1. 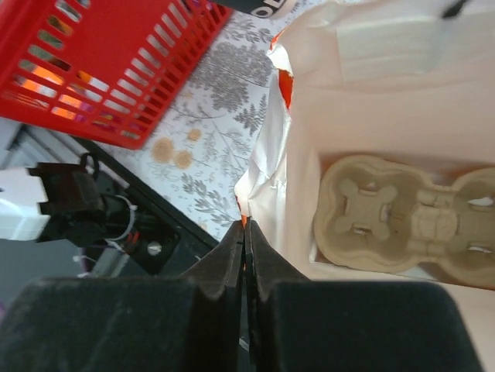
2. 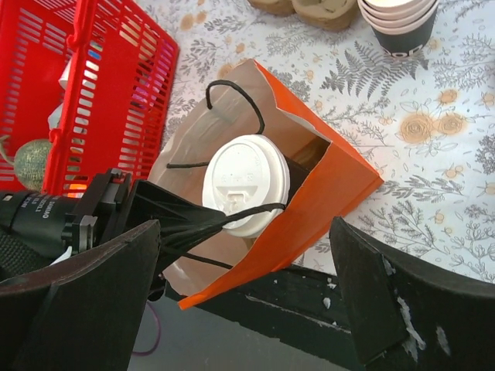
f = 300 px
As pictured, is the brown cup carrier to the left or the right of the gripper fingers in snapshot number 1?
right
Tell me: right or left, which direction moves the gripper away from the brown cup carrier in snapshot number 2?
left
